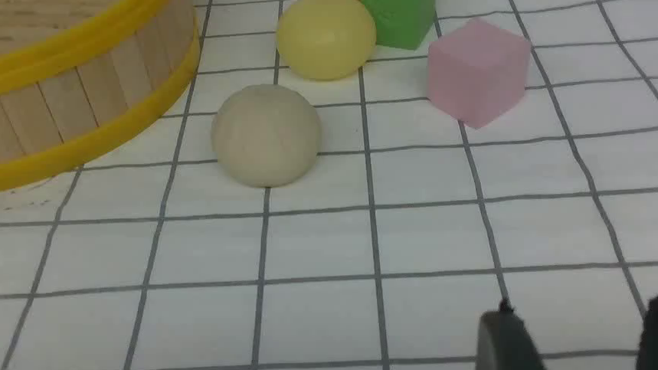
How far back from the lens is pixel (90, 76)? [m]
0.327
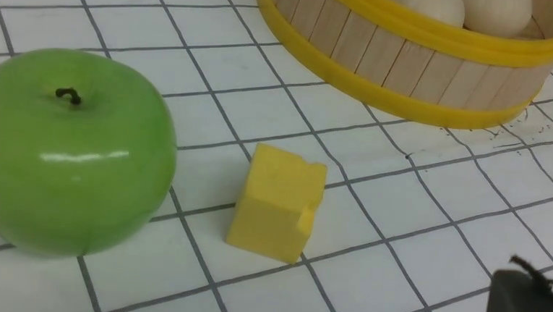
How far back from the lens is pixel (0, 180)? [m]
0.224
